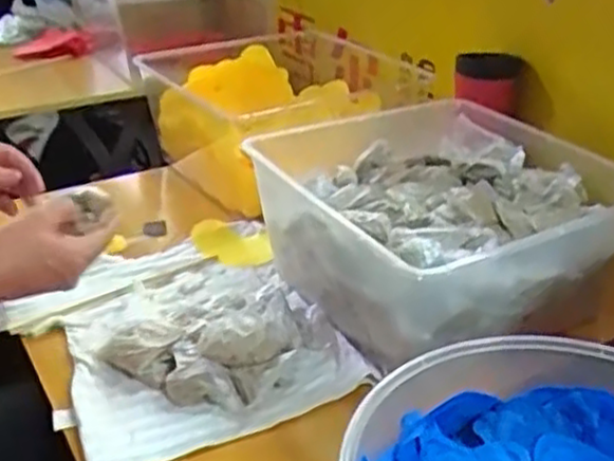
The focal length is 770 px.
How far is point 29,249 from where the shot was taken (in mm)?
614

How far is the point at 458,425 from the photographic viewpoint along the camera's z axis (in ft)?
1.58

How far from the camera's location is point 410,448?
1.483 feet

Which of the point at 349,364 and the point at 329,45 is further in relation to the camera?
the point at 329,45

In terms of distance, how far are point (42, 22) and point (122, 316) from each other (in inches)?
44.24

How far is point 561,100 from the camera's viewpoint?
40.47 inches

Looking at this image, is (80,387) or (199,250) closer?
(80,387)

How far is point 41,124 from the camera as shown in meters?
2.22

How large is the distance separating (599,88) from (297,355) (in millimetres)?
609

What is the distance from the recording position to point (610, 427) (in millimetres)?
473

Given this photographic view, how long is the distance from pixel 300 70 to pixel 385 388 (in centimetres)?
82.4

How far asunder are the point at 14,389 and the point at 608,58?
0.80 m

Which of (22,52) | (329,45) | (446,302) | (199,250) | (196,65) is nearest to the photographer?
(446,302)

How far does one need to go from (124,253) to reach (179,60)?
0.38 metres

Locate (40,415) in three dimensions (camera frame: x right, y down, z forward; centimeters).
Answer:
(-22.5, 15.6, 65.6)

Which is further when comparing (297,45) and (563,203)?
(297,45)

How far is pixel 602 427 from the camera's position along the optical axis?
0.47 meters

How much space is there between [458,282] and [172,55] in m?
0.68

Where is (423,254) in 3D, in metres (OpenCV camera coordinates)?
(0.102, 0.021, 0.673)

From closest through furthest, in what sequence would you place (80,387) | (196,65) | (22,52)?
(80,387)
(196,65)
(22,52)

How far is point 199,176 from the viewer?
108.5 cm

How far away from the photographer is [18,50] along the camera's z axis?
1478 mm

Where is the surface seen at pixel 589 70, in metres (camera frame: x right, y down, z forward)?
(0.370, -0.210, 0.998)
